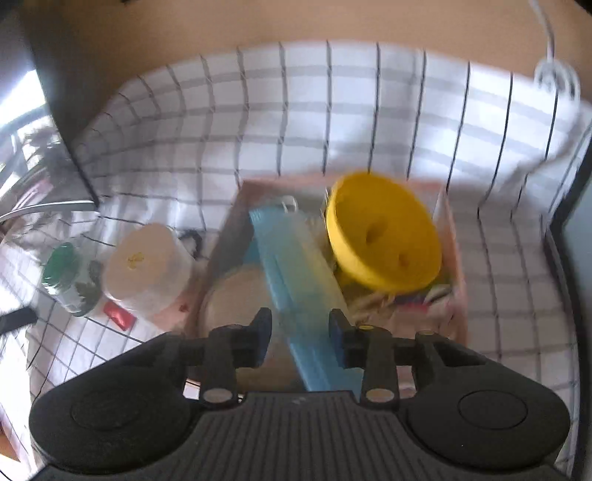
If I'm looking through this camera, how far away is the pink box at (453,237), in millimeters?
185 mm

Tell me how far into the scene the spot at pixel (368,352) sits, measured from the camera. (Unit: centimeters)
7.5 cm

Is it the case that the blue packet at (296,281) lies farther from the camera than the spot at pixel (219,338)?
yes

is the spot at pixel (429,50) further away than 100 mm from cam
yes

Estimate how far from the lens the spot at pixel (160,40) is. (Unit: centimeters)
23.3 cm

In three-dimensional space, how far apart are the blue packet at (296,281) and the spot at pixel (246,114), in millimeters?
201 mm

